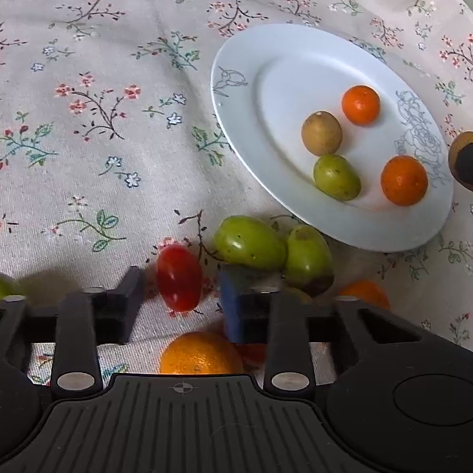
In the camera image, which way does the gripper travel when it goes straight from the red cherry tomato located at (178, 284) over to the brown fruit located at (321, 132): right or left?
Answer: right
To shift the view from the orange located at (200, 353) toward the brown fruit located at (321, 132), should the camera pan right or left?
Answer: right
